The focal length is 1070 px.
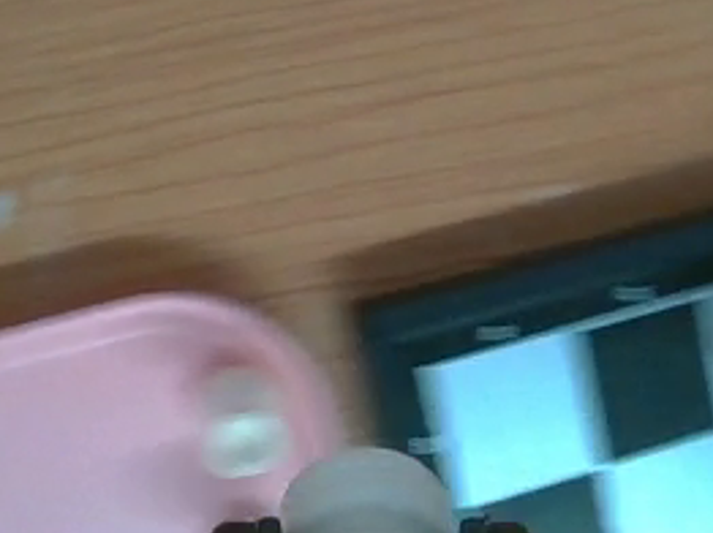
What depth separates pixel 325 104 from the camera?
232 mm

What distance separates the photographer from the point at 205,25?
0.738ft

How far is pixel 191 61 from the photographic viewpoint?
0.741 feet

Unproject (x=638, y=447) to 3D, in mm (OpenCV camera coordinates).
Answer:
(63, 40, 238)

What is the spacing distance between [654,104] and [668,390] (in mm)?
65

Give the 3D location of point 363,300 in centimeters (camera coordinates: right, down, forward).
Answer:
(0.2, 0.7, 23.7)

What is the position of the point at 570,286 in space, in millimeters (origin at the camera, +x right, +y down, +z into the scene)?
(46, 4, 230)

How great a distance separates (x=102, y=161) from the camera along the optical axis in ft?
0.740

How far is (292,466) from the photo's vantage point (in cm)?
23.8

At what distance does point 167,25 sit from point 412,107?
0.056 metres

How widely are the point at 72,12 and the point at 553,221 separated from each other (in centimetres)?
11.6

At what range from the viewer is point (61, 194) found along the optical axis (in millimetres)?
225

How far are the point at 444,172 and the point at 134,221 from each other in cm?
6.9

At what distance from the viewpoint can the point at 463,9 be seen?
0.234m

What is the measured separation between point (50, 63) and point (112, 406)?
74mm

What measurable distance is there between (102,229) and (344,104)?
59mm

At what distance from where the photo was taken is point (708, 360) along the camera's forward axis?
238 millimetres

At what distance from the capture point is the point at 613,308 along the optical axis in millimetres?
232
